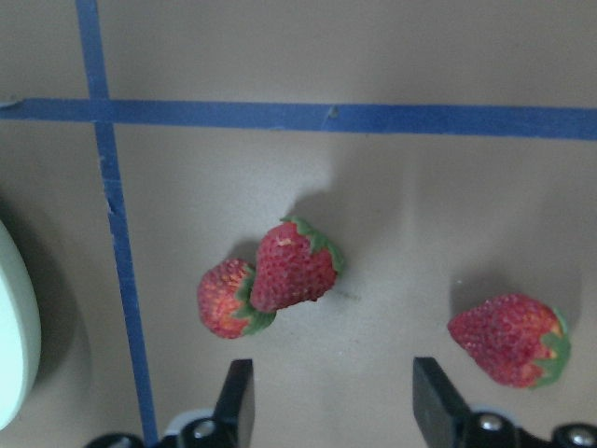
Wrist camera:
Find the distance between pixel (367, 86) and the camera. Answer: 14.9 cm
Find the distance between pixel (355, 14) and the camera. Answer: 14.2 cm
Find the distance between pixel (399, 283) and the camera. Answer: 17.1 cm
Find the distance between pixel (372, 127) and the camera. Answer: 15.3 cm
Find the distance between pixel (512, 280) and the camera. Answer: 15.7 cm
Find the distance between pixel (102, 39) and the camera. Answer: 17.1 cm
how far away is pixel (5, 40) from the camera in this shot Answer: 18.4 cm
